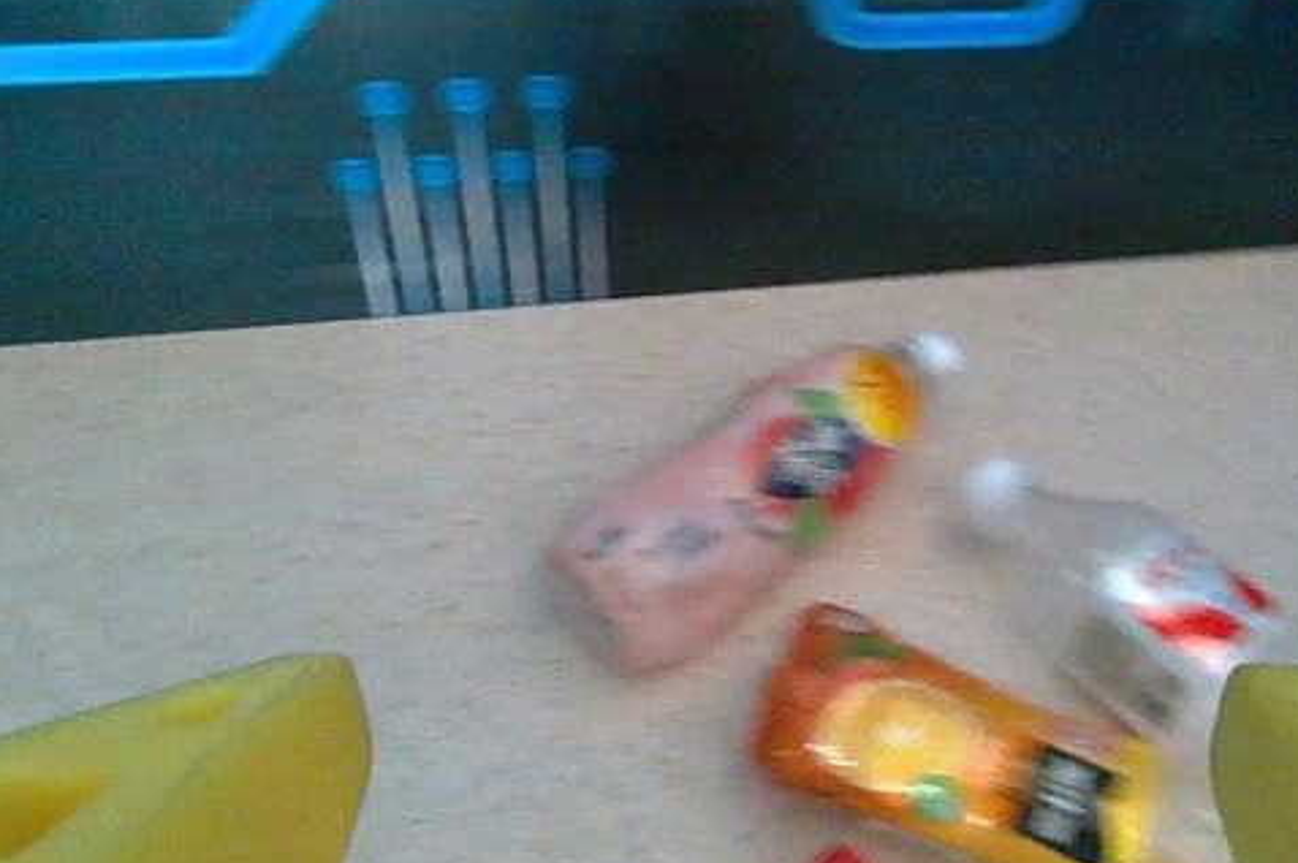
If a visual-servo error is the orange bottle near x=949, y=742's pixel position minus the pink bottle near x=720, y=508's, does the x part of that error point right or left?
right

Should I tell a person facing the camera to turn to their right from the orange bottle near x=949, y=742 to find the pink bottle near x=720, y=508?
yes

